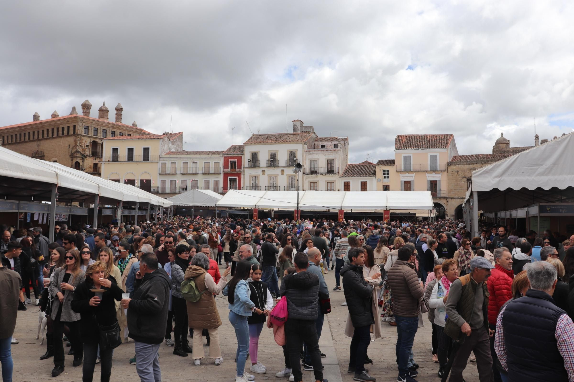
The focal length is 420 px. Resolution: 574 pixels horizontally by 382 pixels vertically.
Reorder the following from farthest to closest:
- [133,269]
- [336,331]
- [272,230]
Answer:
1. [272,230]
2. [336,331]
3. [133,269]

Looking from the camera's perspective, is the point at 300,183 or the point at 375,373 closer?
the point at 375,373

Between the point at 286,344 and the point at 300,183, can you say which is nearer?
the point at 286,344

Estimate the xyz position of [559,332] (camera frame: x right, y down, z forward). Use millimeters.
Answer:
(1590, 826, 2477)

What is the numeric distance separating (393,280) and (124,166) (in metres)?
48.4

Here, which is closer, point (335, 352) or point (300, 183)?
point (335, 352)

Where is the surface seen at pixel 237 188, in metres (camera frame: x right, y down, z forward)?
(-5.41, -0.32, 46.66)

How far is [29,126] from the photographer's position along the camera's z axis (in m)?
57.4

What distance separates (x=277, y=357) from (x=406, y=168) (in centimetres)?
3740

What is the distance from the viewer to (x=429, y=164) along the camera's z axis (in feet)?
132

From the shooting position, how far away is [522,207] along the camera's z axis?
11203 mm

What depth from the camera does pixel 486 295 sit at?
3922 millimetres

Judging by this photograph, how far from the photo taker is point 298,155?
45.1m

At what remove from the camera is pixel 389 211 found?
89.6ft

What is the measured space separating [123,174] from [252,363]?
47.6 meters

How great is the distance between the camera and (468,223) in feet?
49.8

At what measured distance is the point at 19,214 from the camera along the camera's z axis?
11273 mm

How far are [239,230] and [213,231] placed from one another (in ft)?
2.49

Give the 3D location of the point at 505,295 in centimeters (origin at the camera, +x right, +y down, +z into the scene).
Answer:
(217, 103, 421)

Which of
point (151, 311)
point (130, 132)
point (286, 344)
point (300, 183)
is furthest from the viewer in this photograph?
point (130, 132)

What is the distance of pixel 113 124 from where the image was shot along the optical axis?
5391cm

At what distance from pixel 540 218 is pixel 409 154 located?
32.6m

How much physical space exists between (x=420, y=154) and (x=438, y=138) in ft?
8.70
